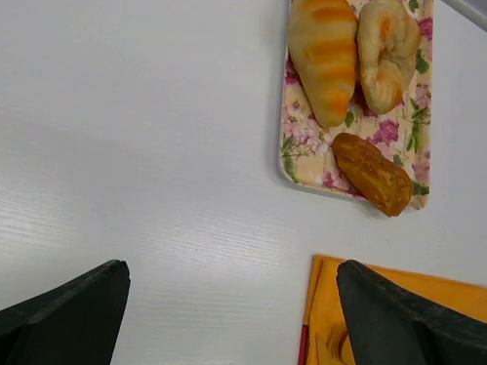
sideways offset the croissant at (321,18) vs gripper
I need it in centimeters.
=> Right: 7.3 cm
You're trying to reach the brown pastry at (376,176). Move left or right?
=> Right
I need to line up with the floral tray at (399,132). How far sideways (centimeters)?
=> Right: 18.7 cm
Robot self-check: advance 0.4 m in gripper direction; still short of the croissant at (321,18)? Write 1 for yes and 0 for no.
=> 0
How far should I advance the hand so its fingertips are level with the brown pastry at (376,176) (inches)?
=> 7.7 in
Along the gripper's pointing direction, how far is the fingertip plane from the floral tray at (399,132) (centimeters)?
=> 28.5 cm
